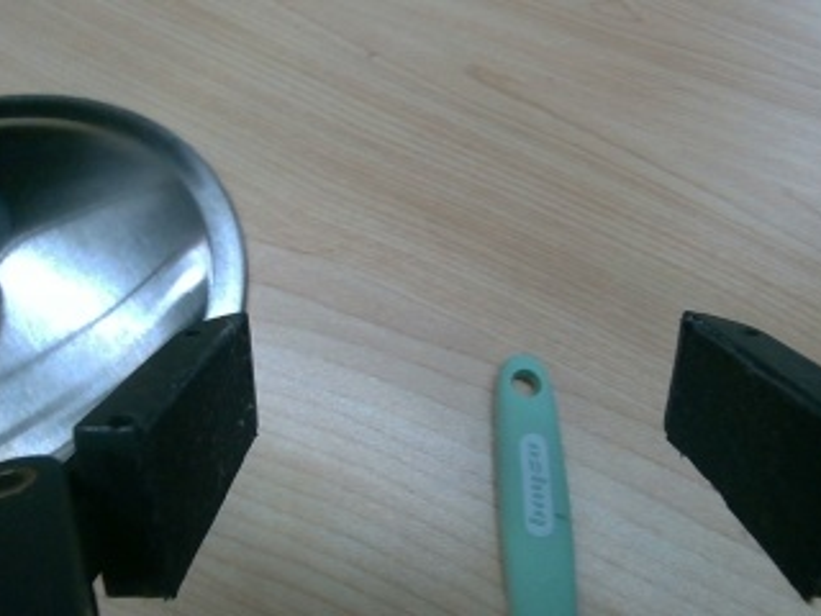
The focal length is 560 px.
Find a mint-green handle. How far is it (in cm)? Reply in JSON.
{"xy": [534, 499], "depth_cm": 13.6}
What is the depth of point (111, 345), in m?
0.15
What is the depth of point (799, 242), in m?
0.18
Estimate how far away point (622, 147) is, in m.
0.19
